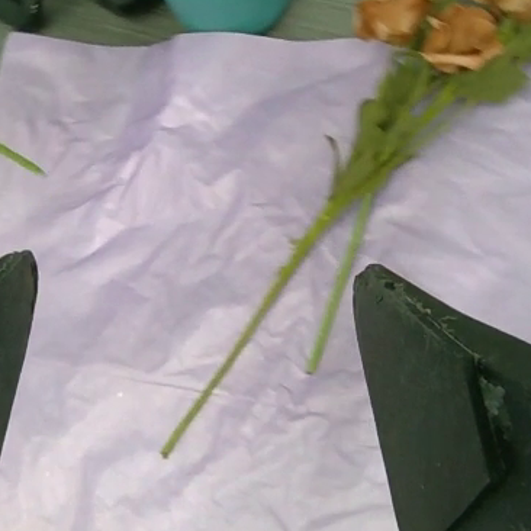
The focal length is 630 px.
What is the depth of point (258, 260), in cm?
43.2
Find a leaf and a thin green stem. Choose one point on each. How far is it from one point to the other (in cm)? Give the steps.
Leaf: at (483, 86), depth ≈ 39.4 cm
Thin green stem: at (369, 199), depth ≈ 41.4 cm
Gap across the image ≈ 9.8 cm
Depth gap = 41.4 − 39.4 = 2.0 cm
Straight-line distance = √(gap across the image² + depth gap²) = √(9.8² + 2.0²) = 10.0 cm
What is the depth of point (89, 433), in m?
0.43
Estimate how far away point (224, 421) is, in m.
0.40
